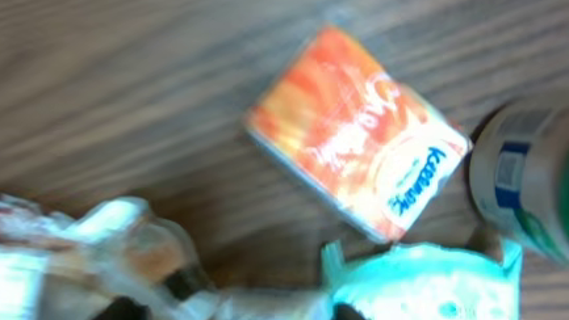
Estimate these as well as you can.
What's the depth of the spot at pixel (x=111, y=125) in this frame?
19.0 centimeters
Estimate depth: the spot at pixel (x=57, y=302).
15.2 centimeters
distance from camera to the spot at pixel (x=297, y=49)?
19.0 centimeters
How much farther away does the spot at pixel (x=363, y=253) sit than the spot at pixel (x=551, y=205)?
5.8 centimeters
What's the distance from my viewpoint to the spot at pixel (x=514, y=8)?
19.2 centimeters
Estimate the distance between the camera and the spot at pixel (x=193, y=68).
18.9 centimeters
